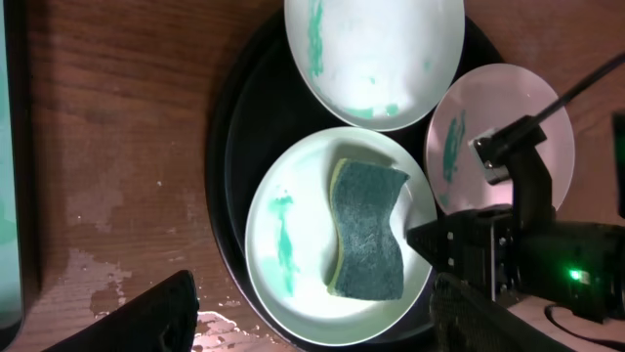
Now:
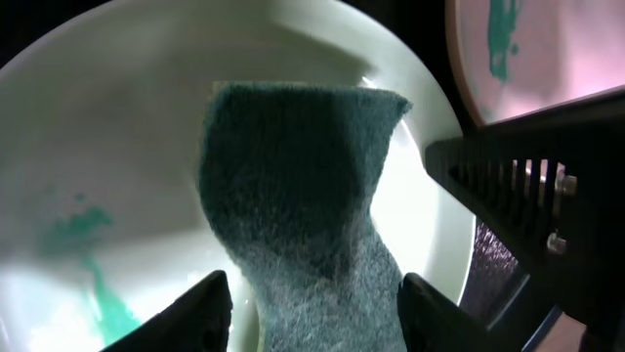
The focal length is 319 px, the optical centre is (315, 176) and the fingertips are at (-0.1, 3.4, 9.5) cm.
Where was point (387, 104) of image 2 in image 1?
[401, 175]
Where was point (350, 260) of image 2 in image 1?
[382, 232]
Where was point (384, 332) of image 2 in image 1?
[392, 270]
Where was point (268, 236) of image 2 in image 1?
[355, 214]
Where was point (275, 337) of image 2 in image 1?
[349, 260]
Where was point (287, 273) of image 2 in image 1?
[358, 231]
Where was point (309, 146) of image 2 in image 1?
[372, 184]
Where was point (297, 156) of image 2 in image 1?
[368, 187]
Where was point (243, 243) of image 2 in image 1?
[345, 216]
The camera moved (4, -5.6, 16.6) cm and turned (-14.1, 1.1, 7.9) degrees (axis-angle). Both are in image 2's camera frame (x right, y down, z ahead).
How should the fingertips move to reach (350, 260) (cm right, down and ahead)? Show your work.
Same point in image 1: (382, 232)
Lens distortion: small
With the camera's turn undone = (382, 232) rotated by (14.1, -1.1, -7.9) degrees = (377, 144)
Shift in y = 144 - 260 = -116 px
Pixels from centre = 144 - 176 = -32 px
Depth = (focal length * move down - pixels from centre * move ahead) / shift = (319 * (-5.6) - (-32) * 16.6) / (-116) = (-1786.4 - (-531.2)) / (-116) = -1255.2 / (-116) = 10.8 cm
Right of the camera = (x - centre x) * depth / focal length = (350 - 315) * 10.8 / 319 = 1.2 cm
Down from the camera = (y - centre y) * depth / focal length = (260 - 176) * 10.8 / 319 = 2.8 cm
From the fingertips = (right, down, depth) - fingertips = (1.2, 2.8, 10.8) - (-0.1, 3.4, 9.5) = (1.3, -0.6, 1.3) cm
Between the fingers? maybe
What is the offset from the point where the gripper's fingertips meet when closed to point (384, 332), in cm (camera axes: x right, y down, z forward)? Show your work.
Same point in image 1: (392, 270)
Lens distortion: small
With the camera's turn undone = (392, 270) rotated by (14.1, -1.1, -7.9) degrees = (389, 178)
Shift in y = 178 - 332 = -154 px
Pixels from centre = 178 - 176 = 2 px
Depth = (focal length * move down - pixels from centre * move ahead) / shift = (319 * (-5.6) - 2 * 16.6) / (-154) = (-1786.4 - 33.2) / (-154) = -1819.6 / (-154) = 11.8 cm
Right of the camera = (x - centre x) * depth / focal length = (384 - 315) * 11.8 / 319 = 2.6 cm
Down from the camera = (y - centre y) * depth / focal length = (332 - 176) * 11.8 / 319 = 5.8 cm
From the fingertips = (right, down, depth) - fingertips = (2.6, 5.8, 11.8) - (-0.1, 3.4, 9.5) = (2.7, 2.4, 2.3) cm
Between the fingers? no
